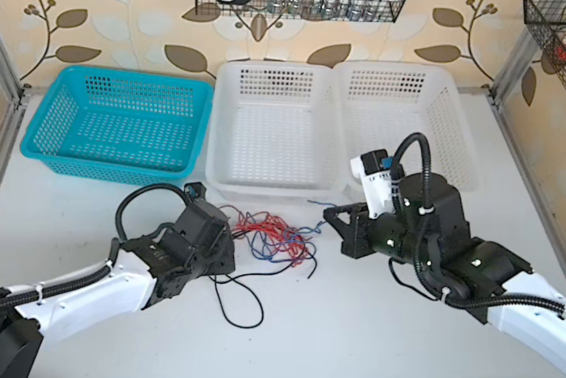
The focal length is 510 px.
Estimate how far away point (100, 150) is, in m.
1.116
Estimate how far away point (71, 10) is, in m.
1.088
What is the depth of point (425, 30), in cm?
112.0
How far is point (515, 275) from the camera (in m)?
0.552
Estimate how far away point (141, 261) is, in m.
0.617
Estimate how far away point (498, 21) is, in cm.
110.1
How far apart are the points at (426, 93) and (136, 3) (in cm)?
66.7
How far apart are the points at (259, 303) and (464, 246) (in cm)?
39.6
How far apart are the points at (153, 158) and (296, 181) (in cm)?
30.8
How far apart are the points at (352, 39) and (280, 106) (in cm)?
21.9
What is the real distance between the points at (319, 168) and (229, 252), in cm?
36.1
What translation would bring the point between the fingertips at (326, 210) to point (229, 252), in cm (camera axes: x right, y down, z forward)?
-15.3, 6.3, -0.9
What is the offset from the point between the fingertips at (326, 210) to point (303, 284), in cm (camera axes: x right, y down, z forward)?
-1.9, 14.7, 11.0
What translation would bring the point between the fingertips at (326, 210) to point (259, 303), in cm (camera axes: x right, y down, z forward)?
-9.9, 17.6, 9.7
